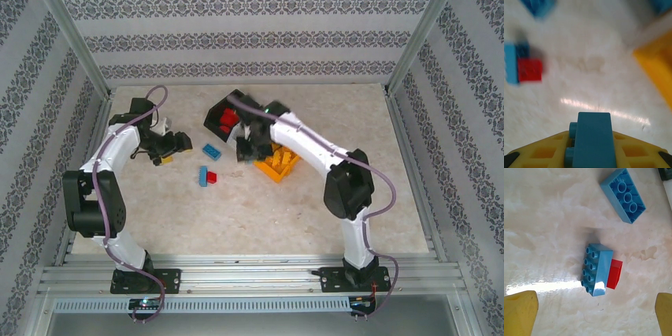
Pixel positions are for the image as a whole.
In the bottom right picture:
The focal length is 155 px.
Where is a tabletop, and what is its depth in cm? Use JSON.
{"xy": [532, 206], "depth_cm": 16.5}
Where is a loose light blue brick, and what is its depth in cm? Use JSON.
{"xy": [596, 269], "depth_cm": 19.3}
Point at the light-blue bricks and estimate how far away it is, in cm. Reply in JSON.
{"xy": [623, 195], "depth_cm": 19.1}
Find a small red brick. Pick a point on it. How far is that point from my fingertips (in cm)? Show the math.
Where the fingertips would meet: at (597, 299), depth ≈ 9.4 cm
Small red brick: at (614, 273), depth ≈ 20.5 cm
Forward = object depth - fingertip depth = 20.5 - 9.4 = 11.1 cm
Right of the fingertips ≈ 2.4 cm
Down from the fingertips ≈ 0.6 cm
Straight-line distance = sqrt(forward^2 + right^2 + down^2) = sqrt(11.1^2 + 2.4^2 + 0.6^2) = 11.4 cm
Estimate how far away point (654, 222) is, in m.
0.261
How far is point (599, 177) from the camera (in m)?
0.191
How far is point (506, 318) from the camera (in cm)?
6.4
